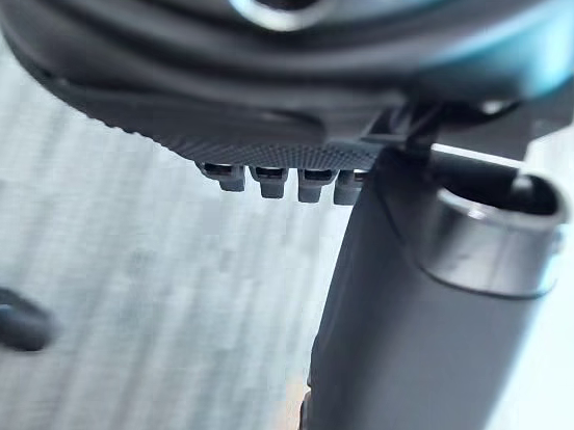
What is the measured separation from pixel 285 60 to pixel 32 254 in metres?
0.623

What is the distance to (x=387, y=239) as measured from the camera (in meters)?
0.051

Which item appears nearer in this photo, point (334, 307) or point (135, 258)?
point (334, 307)

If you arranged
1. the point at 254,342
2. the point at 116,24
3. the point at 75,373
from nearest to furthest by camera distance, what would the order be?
the point at 116,24
the point at 75,373
the point at 254,342

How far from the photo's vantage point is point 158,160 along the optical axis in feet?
2.043

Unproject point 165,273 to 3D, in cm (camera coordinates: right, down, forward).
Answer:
(-23.5, 11.4, 60.6)

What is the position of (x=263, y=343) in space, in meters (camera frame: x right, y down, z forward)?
(-0.054, 0.296, 0.703)

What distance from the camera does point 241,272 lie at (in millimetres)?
690

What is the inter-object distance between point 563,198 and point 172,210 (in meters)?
0.638

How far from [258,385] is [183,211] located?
42.3cm

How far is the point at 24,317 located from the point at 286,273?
1.586 feet

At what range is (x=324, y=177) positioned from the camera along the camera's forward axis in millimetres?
125

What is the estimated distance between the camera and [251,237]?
0.712m

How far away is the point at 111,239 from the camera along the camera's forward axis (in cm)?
56.8

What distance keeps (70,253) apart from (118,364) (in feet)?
0.689

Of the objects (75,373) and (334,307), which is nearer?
(334,307)

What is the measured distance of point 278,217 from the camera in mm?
753

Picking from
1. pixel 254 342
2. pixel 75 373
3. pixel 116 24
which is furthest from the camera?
pixel 254 342

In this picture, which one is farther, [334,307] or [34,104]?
[34,104]

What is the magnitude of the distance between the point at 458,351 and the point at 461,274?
13 millimetres

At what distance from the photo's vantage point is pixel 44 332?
0.491m

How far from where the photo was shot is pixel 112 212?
0.574 m

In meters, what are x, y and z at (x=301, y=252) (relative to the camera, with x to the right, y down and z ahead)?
(0.035, 0.095, 0.777)
